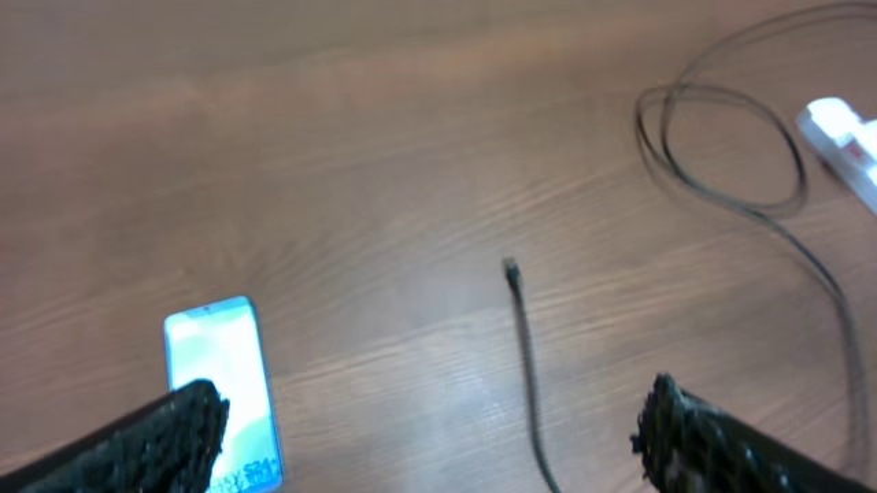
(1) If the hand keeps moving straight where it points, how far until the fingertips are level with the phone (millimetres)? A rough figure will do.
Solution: 238 mm.
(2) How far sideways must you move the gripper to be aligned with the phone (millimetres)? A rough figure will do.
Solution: 196 mm left.
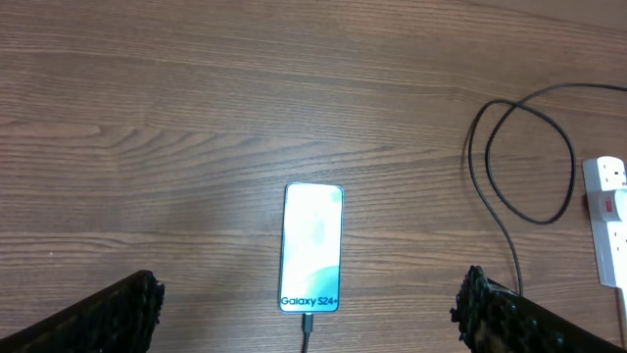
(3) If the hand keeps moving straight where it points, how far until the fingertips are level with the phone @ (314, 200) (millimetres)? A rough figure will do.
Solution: 285 mm.
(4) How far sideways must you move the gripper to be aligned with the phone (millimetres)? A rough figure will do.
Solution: 1 mm right.
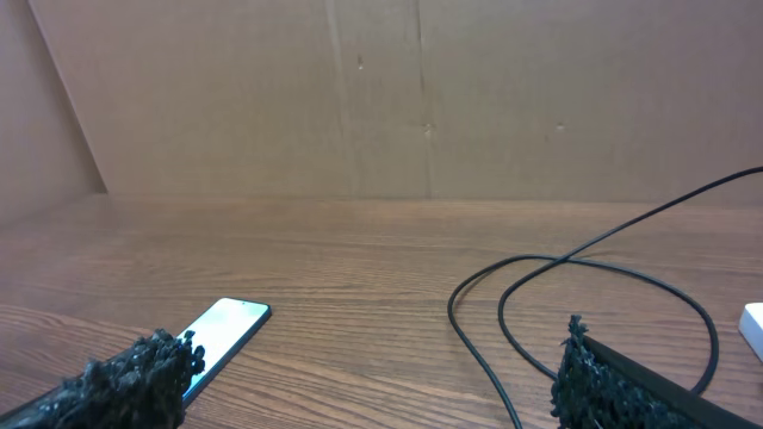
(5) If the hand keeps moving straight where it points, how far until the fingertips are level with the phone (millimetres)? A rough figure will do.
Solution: 244 mm.
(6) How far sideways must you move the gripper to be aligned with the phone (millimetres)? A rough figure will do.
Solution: 164 mm left.
